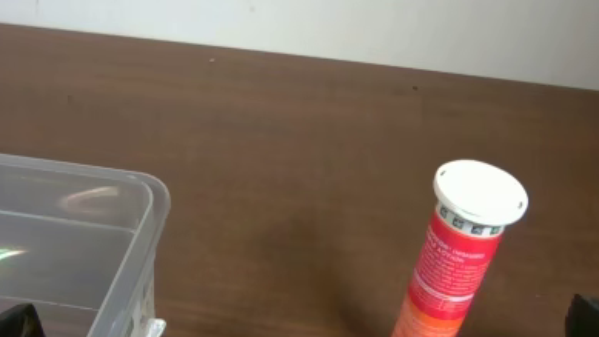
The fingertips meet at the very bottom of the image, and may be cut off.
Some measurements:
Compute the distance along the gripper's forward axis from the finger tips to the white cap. Approximately 9.1 cm.
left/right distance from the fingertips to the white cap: 7.3 cm to the right.
